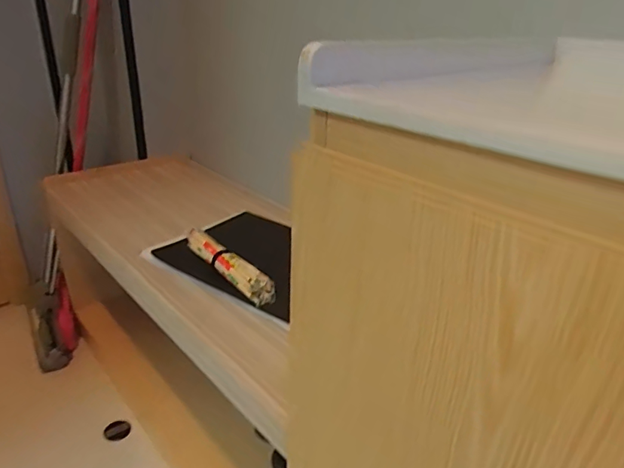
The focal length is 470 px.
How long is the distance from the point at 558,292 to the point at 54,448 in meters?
1.561

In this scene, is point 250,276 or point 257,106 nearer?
point 250,276

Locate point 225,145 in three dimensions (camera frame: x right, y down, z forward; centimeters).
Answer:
(-29.5, -30.1, 160.9)

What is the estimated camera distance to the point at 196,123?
153.2 cm

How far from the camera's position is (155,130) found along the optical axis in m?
1.403

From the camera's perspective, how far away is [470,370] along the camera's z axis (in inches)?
11.59

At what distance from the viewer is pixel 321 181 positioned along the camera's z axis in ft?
1.154

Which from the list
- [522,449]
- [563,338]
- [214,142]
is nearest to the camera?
[563,338]

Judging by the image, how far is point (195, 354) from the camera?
0.756 m

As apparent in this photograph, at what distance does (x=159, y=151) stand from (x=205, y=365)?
0.872m

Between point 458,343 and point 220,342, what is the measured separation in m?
0.524

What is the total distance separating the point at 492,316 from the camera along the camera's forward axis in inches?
10.74

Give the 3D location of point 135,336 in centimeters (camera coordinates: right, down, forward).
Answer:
(-54.5, 31.8, 146.5)

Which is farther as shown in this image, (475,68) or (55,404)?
(55,404)

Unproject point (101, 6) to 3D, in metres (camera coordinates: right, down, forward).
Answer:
(-0.529, -0.573, 1.192)

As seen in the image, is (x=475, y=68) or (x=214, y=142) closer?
(x=475, y=68)

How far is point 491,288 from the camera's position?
0.269m

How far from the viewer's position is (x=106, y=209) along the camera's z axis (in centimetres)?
121.2

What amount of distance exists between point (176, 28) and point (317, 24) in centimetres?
67.6

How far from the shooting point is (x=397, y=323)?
33.1cm

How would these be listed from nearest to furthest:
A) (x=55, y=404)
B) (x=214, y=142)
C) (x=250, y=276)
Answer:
1. (x=250, y=276)
2. (x=55, y=404)
3. (x=214, y=142)

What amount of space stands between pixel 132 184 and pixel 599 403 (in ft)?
4.051

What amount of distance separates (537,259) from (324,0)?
5.979 feet
